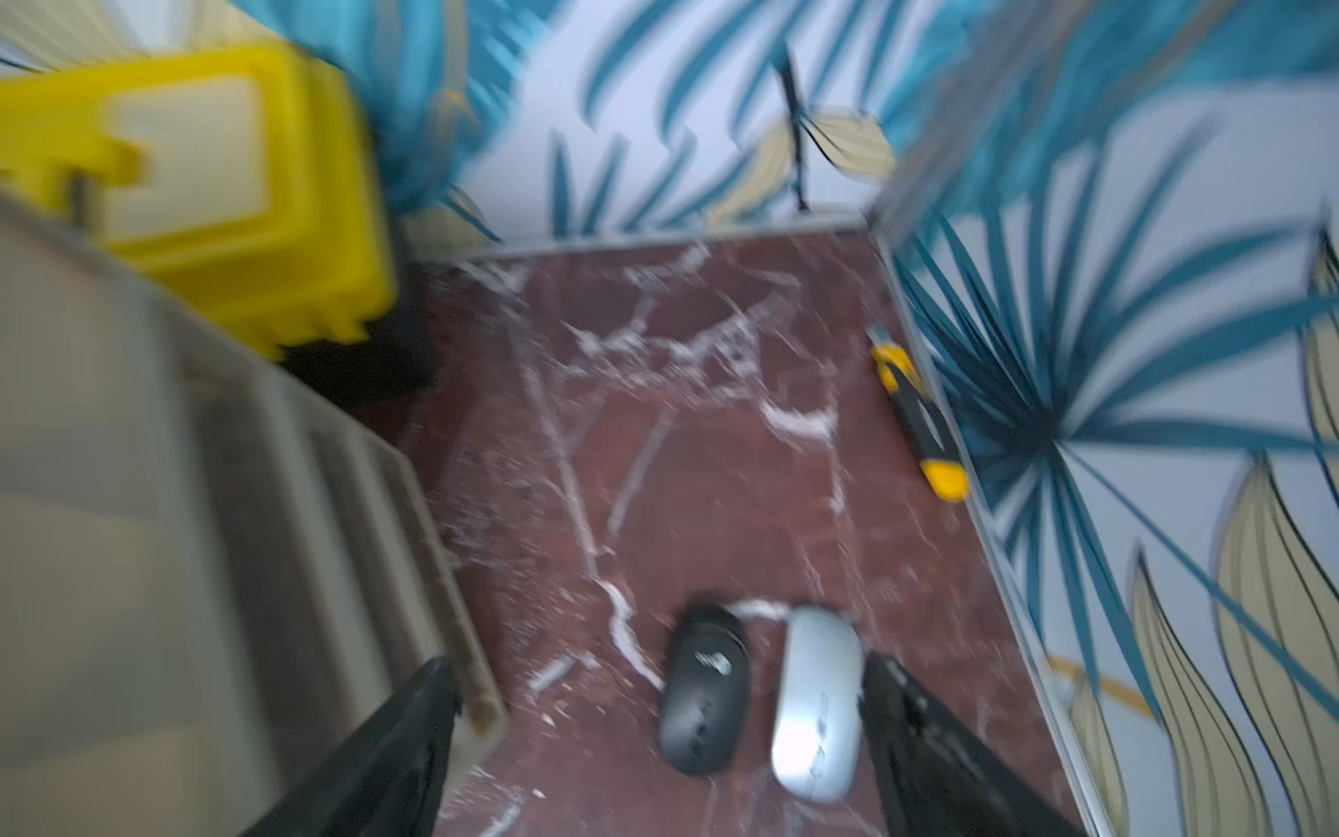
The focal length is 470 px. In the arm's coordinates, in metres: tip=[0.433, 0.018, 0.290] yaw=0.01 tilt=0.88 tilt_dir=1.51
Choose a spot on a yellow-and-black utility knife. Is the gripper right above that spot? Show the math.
Yellow-and-black utility knife: at (921, 413)
Where the gripper would land: (629, 645)
Gap right in the image ≈ 0.249 m
Gap up in the image ≈ 0.173 m
Image right, in the arm's axes = (cos(yaw), sin(yaw)) = (cos(0.01), sin(0.01)) = (1.000, 0.010)
Image up, in the arm's axes = (-sin(yaw), cos(yaw)) = (-0.010, 1.000)
Move = gap right × image right + gap up × image up = 0.249 × (1.000, 0.010) + 0.173 × (-0.010, 1.000) = (0.247, 0.175) m
New position = tip + move = (0.433, 0.018) + (0.247, 0.175) = (0.680, 0.193) m
Length of the move = √(0.247² + 0.175²) = 0.303 m
Lined up (within 0.02 m)? 0.303 ≥ 0.02, so no
